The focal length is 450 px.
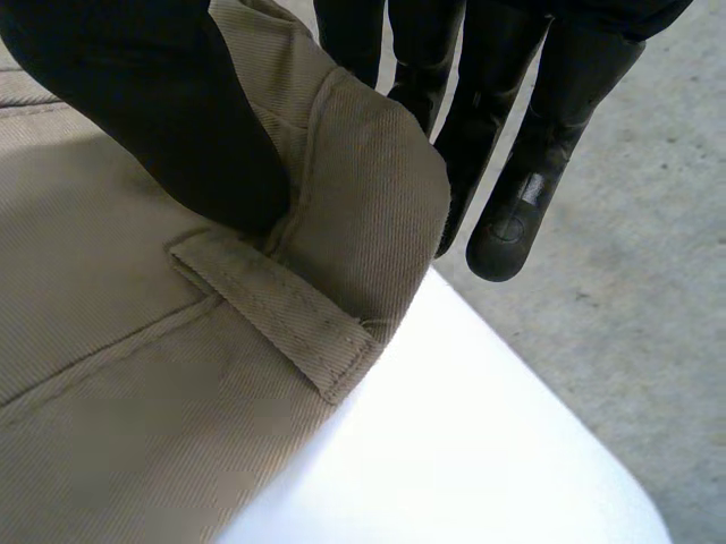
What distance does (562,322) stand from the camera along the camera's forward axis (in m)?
0.541

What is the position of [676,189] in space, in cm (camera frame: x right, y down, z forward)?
(34.0, -8.4, 47.4)

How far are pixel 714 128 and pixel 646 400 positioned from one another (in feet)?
1.014

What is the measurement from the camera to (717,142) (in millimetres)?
454

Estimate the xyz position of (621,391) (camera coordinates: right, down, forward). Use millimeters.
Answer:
(315, 148, 532)

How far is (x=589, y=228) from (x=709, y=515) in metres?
0.368

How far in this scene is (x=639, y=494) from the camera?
53.1cm

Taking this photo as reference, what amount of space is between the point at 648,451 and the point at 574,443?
0.113 metres

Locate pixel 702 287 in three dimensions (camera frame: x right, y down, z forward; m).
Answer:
(0.375, 0.021, 0.482)

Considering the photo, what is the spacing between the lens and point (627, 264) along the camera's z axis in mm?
504

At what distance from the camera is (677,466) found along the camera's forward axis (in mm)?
525

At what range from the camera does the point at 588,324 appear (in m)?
0.531

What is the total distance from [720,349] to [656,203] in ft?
0.580

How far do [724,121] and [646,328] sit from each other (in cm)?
23.0

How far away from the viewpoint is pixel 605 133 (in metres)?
0.488

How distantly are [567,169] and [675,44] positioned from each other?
15.4 cm

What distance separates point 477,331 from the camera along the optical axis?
1.695 feet

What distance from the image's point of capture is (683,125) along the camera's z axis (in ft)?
1.514
